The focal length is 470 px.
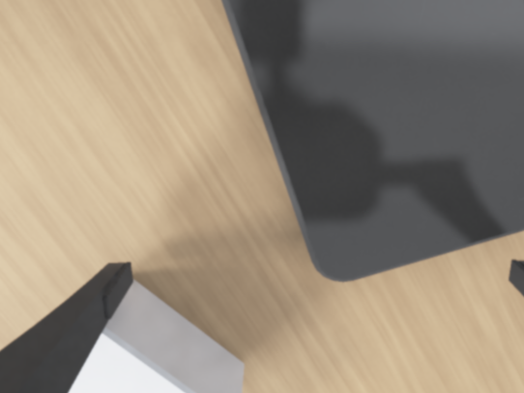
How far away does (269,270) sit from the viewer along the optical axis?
149 mm

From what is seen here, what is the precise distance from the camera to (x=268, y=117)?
0.408 feet

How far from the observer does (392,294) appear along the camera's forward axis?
0.495 ft

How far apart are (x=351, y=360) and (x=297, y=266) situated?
0.134 feet

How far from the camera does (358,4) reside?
11.5cm

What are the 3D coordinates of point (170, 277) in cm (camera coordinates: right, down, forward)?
(-2.9, 2.6, 15.0)

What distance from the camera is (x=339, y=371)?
0.161m

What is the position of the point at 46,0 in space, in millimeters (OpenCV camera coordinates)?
(-57, -52, 123)

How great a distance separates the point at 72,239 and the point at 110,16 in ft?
0.223

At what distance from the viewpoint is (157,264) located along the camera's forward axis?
0.488 feet

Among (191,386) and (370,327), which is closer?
(191,386)

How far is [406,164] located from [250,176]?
4.5 centimetres

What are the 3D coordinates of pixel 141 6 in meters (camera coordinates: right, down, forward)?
(-0.032, -0.051, 0.123)

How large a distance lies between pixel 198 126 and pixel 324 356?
0.088 m

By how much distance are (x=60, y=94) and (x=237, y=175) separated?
55 mm

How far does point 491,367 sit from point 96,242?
138mm

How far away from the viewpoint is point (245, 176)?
138mm

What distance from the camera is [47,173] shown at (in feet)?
0.457

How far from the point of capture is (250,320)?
0.155 m
